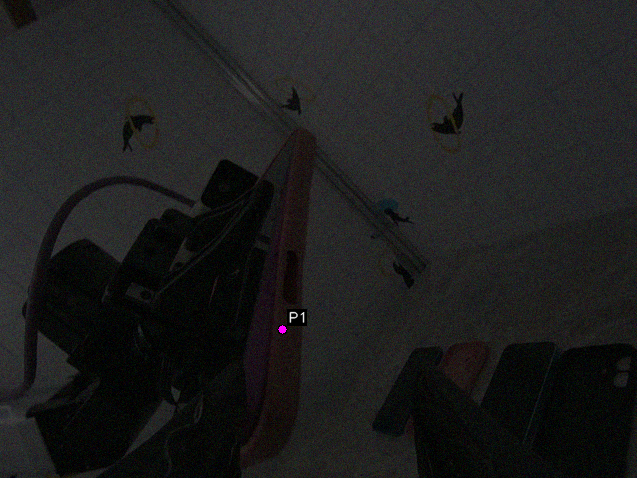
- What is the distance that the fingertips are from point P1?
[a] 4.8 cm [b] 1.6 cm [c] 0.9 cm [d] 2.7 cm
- d
